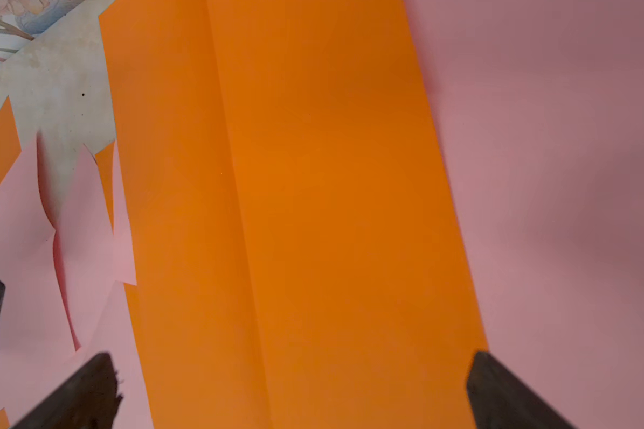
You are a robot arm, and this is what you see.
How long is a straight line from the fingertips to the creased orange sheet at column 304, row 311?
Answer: around 72mm
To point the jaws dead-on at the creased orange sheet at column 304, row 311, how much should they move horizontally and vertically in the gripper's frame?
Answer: right: 5mm, down: 40mm
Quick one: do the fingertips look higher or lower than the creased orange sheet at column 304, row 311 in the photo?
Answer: lower
